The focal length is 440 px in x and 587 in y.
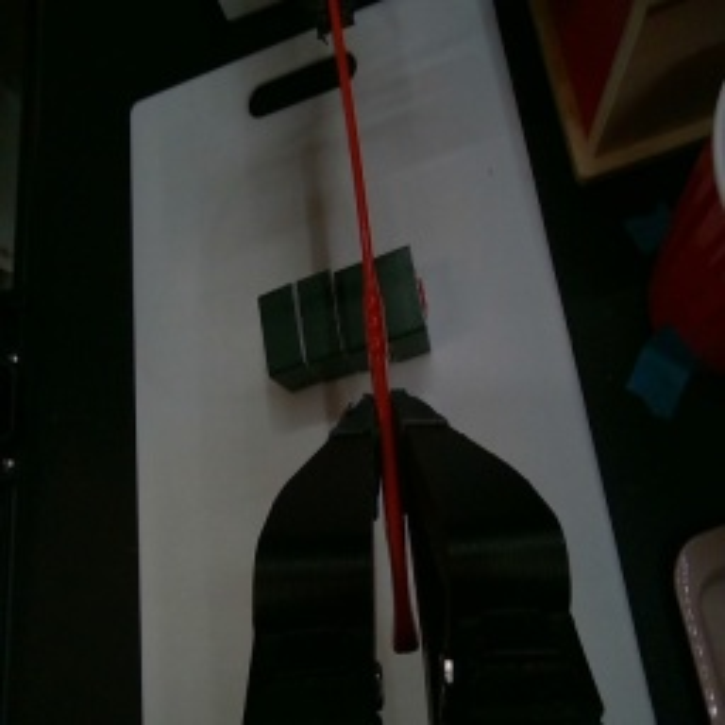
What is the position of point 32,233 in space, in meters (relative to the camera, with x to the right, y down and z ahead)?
(-0.266, -0.077, 0.350)

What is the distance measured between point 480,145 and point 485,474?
23.2cm

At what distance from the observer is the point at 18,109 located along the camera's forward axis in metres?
0.38

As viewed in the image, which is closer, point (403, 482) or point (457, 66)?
point (403, 482)

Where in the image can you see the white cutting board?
[202,256]

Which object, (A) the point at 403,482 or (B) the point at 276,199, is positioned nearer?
(A) the point at 403,482

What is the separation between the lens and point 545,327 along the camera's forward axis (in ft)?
0.82

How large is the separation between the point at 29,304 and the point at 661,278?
426 mm

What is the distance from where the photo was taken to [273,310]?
0.25m

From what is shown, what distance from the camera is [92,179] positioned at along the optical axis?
1.139 feet

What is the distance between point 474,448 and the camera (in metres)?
0.10

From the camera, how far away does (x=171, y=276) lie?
0.31 metres

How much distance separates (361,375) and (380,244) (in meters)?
0.06

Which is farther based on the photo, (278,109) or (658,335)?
(278,109)

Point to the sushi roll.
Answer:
[304,318]

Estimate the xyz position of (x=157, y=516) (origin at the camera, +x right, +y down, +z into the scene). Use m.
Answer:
(-0.131, 0.072, 0.277)

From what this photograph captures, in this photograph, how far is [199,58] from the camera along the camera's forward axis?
34.7cm

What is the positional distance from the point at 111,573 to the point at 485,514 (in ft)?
0.94

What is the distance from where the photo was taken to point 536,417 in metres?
0.24
